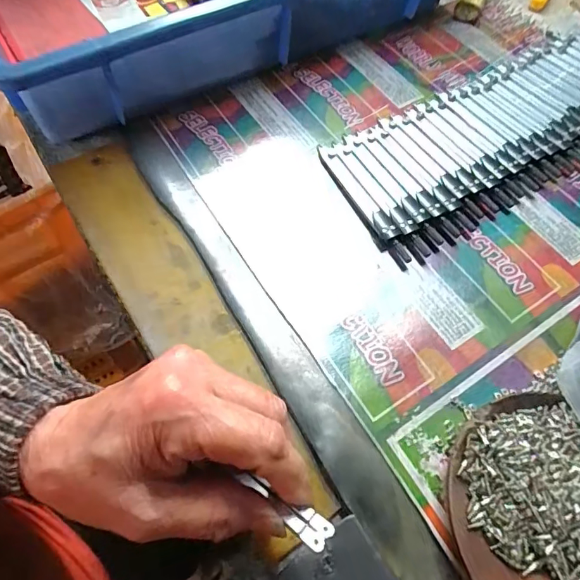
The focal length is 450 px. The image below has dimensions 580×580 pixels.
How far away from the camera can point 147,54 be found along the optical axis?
0.289m

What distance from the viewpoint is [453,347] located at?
285 mm

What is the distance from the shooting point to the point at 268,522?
0.190 m

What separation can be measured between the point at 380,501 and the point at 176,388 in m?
0.130

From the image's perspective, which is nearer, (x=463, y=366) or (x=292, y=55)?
(x=463, y=366)

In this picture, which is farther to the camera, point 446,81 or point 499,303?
point 446,81

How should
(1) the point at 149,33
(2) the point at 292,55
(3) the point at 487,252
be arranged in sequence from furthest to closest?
(2) the point at 292,55 → (3) the point at 487,252 → (1) the point at 149,33

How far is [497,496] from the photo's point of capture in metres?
0.236

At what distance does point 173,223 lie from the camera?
30.4 centimetres

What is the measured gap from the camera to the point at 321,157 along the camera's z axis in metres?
0.341

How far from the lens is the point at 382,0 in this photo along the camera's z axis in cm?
38.2

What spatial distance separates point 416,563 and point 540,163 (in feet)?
0.938

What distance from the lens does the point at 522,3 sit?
0.454 m

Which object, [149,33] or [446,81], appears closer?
[149,33]

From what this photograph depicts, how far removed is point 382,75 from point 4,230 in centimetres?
40.7

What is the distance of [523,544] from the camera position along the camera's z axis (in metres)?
0.230

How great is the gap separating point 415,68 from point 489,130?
94 mm

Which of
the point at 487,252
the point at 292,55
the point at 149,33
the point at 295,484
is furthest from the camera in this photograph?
the point at 292,55

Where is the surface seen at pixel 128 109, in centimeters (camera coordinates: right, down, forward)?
(-12.3, -13.7, 32.5)

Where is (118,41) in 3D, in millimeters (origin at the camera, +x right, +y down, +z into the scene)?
(-111, -161, 272)

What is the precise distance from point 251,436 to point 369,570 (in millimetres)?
98

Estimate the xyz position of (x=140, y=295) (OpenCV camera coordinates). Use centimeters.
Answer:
(-9.4, 0.2, 28.0)

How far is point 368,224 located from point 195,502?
0.674ft
